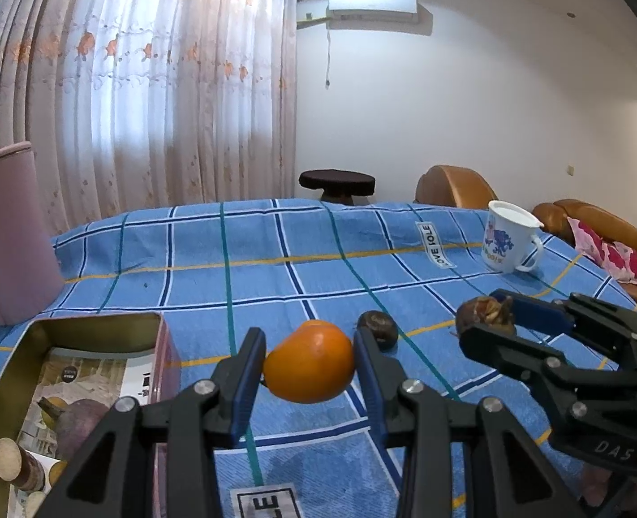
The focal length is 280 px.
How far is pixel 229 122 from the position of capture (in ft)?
4.84

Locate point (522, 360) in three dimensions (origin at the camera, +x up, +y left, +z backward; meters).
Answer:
(-0.042, -0.087, -0.086)

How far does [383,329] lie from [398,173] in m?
2.42

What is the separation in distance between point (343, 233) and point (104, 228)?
1.195 ft

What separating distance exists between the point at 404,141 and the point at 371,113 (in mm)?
399

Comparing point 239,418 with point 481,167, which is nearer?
point 239,418

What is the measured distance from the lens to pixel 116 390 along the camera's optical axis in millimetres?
151

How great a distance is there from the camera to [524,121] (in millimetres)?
1854

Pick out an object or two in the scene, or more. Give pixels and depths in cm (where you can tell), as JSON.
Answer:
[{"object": "open metal tin", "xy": [93, 323], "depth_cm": 16.7}, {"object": "purple fruit", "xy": [76, 423]}, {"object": "white mug", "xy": [510, 244], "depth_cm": 35.4}, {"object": "orange fruit", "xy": [309, 368], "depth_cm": 9.9}, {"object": "small dark round fruit", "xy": [377, 323], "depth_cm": 22.7}, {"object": "bench", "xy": [209, 282], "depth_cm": 30.3}]

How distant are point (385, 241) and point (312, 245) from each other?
11.0cm

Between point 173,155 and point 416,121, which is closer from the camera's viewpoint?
point 173,155

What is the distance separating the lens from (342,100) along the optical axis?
2.22 metres

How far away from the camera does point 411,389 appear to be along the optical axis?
0.244 feet

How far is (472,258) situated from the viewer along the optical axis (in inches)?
16.39

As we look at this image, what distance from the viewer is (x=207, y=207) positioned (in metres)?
0.38

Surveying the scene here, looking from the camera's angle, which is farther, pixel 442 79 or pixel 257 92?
pixel 442 79

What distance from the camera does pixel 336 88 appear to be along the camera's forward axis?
2178mm

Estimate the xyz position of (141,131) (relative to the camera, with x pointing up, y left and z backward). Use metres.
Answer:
(0.554, 0.752, -0.905)
